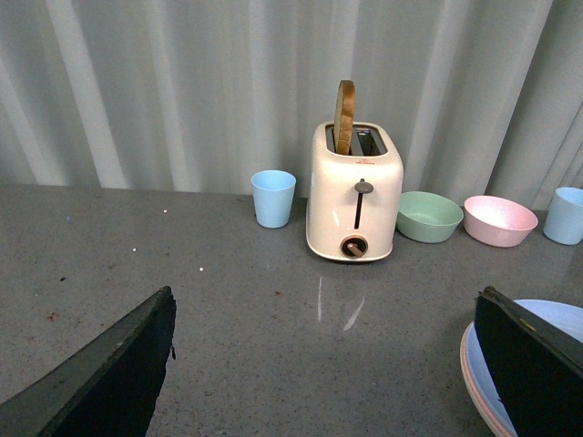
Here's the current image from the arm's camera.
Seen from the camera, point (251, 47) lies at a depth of 24.0 in.
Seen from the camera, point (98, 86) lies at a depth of 25.7 in.
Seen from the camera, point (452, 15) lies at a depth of 22.3 in.
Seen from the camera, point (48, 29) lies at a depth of 24.6 in.
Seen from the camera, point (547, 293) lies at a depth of 20.8 in.
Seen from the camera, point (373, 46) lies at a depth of 25.1 in.
